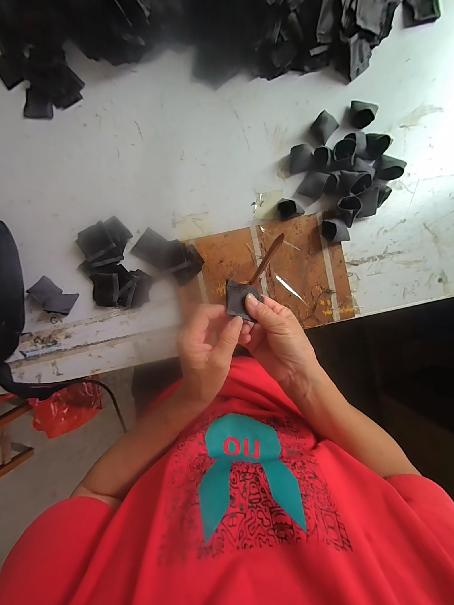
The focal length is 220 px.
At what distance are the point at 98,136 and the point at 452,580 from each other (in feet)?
2.074

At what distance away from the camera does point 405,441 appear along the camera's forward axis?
0.793 m

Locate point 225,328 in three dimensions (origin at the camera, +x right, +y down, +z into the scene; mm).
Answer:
(-1, 29, 237)

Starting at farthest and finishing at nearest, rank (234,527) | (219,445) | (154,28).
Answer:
(154,28) > (219,445) > (234,527)

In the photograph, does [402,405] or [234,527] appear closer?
[234,527]

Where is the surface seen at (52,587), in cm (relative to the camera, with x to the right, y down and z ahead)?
(-12.9, 21.2, 16.0)

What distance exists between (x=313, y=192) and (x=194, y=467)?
1.320 ft

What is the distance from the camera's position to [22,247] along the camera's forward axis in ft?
1.197

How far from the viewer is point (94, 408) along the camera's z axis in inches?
43.74

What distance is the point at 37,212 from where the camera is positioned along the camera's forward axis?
0.364 metres

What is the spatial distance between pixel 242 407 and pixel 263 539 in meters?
0.126

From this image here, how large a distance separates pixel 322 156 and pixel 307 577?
1.524 ft

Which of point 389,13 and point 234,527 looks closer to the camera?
point 234,527

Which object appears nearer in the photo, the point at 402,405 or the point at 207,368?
the point at 207,368

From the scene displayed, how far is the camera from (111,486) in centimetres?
25.4

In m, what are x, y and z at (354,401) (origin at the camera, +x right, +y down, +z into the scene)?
(0.597, 0.467, 1.013)

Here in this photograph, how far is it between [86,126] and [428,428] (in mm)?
1199

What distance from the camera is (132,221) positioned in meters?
0.363

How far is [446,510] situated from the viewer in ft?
0.698

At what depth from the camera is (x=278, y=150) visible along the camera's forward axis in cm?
35.5

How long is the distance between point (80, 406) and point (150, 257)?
1.132 metres

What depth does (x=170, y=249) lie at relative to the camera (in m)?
0.346

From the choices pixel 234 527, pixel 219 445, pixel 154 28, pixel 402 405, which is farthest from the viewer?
pixel 402 405
